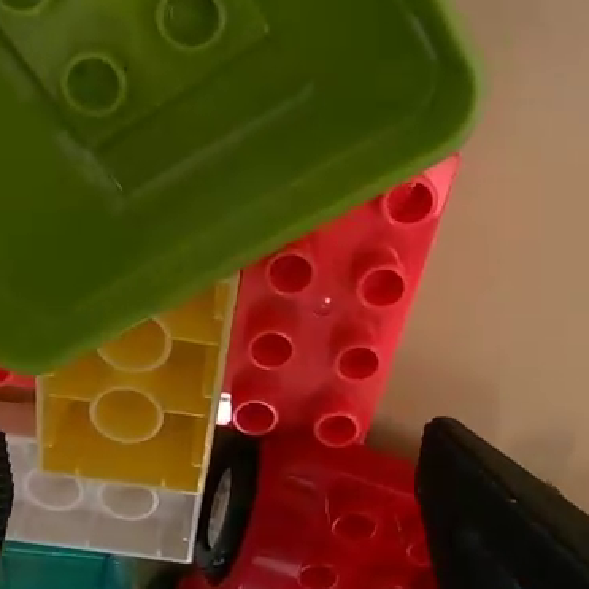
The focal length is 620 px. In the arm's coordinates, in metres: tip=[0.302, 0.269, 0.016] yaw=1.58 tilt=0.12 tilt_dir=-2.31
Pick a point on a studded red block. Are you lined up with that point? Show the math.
Studded red block: pixel (323, 305)
Spot straight below the gripper: (223, 393)
Offset right in the image ~ 0.018 m
Offset up in the image ~ 0.012 m
Image right, in the arm's axes = (cos(yaw), sin(yaw)) = (cos(1.58), sin(1.58)) = (-0.009, 1.000)
Image up, in the arm's axes = (-sin(yaw), cos(yaw)) = (-1.000, -0.009)
Move = offset right * image right + offset up * image up = 0.018 * (-0.009, 1.000) + 0.012 * (-1.000, -0.009) = (-0.012, 0.018) m
Goal = tip + move = (0.302, 0.269) + (-0.012, 0.018) = (0.290, 0.287) m
Distance to move = sqrt((-0.012)**2 + 0.018**2) = 0.022 m
Lined up (within 0.02 m)? 0.022 >= 0.02, so no
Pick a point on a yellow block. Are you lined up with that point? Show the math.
Yellow block: pixel (126, 415)
Spot straight below the gripper: (223, 393)
Offset right in the image ~ -0.017 m
Offset up in the image ~ -0.006 m
Image right, in the arm's axes = (cos(yaw), sin(yaw)) = (cos(1.58), sin(1.58)) = (-0.009, 1.000)
Image up, in the arm's axes = (-sin(yaw), cos(yaw)) = (-1.000, -0.009)
Move = offset right * image right + offset up * image up = -0.017 * (-0.009, 1.000) + (-0.006) * (-1.000, -0.009) = (0.006, -0.017) m
Goal = tip + move = (0.302, 0.269) + (0.006, -0.017) = (0.308, 0.252) m
Distance to move = sqrt(0.006**2 + (-0.017)**2) = 0.018 m
Lined up (within 0.02 m)? 0.018 < 0.02, so yes
